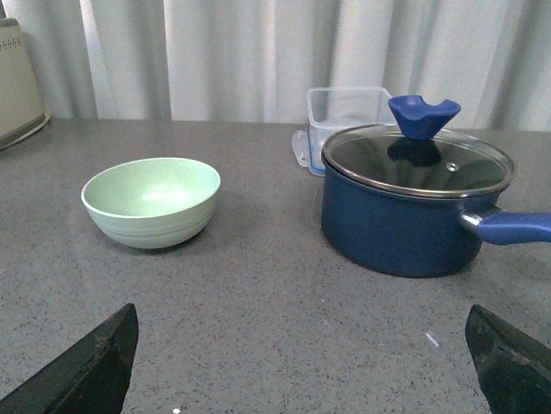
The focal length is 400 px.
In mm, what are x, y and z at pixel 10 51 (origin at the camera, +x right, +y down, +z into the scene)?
(-427, -250, 634)

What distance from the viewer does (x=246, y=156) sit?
61.9 centimetres

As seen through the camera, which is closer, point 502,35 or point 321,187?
point 321,187

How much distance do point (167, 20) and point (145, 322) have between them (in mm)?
571

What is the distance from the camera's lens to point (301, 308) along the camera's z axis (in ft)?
1.057

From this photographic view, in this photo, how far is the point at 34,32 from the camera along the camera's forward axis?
0.702 metres

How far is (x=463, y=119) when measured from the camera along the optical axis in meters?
0.753

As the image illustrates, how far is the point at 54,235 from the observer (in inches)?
16.13

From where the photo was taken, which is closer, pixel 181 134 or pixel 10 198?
pixel 10 198

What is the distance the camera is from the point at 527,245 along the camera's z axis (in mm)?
410

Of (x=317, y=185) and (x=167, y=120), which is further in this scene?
(x=167, y=120)

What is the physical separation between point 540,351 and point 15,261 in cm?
41.8

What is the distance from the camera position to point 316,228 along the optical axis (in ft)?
1.421

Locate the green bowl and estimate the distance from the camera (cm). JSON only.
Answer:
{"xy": [152, 201], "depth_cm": 45.0}

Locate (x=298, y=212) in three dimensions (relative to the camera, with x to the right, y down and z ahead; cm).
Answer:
(2.6, 0.7, 46.4)

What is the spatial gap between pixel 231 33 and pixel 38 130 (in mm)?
391

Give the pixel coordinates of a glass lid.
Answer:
(418,157)

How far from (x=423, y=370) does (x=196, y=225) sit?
0.224 m

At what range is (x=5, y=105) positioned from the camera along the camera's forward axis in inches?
24.61
